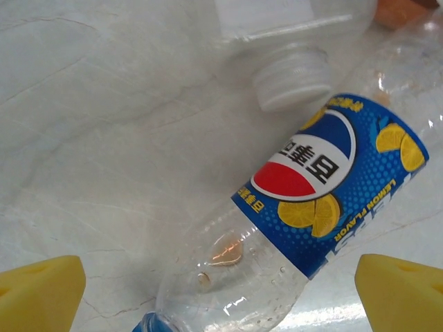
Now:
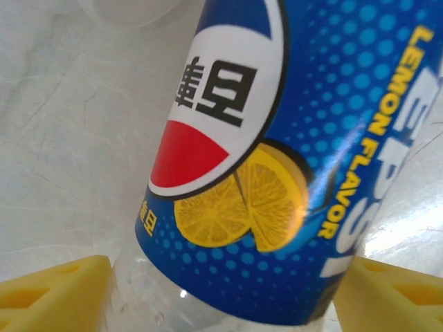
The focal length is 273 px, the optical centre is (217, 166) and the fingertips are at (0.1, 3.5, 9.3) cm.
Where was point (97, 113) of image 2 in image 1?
[212, 141]
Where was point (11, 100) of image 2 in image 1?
[157, 108]
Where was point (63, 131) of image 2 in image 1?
[183, 141]
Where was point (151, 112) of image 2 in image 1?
[246, 154]
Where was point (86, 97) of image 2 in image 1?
[209, 129]
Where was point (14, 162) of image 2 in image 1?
[136, 147]
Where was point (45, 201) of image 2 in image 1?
[145, 179]
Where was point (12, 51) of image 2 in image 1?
[173, 82]
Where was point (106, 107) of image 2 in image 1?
[218, 140]
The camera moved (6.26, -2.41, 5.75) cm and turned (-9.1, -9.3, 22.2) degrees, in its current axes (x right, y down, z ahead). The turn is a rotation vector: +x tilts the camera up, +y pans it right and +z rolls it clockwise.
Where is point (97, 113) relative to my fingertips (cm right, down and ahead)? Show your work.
In image 1: (212, 141)
Lens distortion: small
Corrected for the turn = (212, 141) rotated by (9.1, 9.3, -22.2) degrees = (238, 92)
Parallax in x = 238 − 97 = 141 px
Pixels from centre = 238 − 217 = 21 px
Depth = (focal length × move right − pixels from centre × move ahead) ÷ parallax = (273 × 6.26 − 21 × 5.75) ÷ 141 = (1708.98 − 120.75) ÷ 141 = 1588.23 ÷ 141 = 11.3 cm
Right of the camera = (x − centre x) × depth ÷ focal length = (97 − 217) × 11.3 ÷ 273 = -5.0 cm
Down from the camera = (y − centre y) × depth ÷ focal length = (113 − 166) × 11.3 ÷ 273 = -2.2 cm
From the fingertips = (right, down, depth) − fingertips = (-5.0, -2.2, 11.3) − (0.1, 3.5, 9.3) = (-5.1, -5.7, 2.0) cm
Between the fingers? no
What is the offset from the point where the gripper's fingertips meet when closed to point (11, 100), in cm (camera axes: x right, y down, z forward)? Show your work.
In image 1: (157, 108)
Lens distortion: small
Corrected for the turn = (157, 108) rotated by (9.1, 9.3, -22.2) degrees = (174, 84)
Parallax in x = 174 − 11 = 163 px
Pixels from centre = 174 − 217 = -43 px
Depth = (focal length × move right − pixels from centre × move ahead) ÷ parallax = (273 × 6.26 − (-43) × 5.75) ÷ 163 = (1708.98 − (-247.25)) ÷ 163 = 1956.23 ÷ 163 = 12.0 cm
Right of the camera ≈ -9.2 cm
Down from the camera ≈ -3.0 cm
From the fingertips = (right, down, depth) − fingertips = (-9.2, -3.0, 12.0) − (0.1, 3.5, 9.3) = (-9.3, -6.5, 2.7) cm
Between the fingers? no
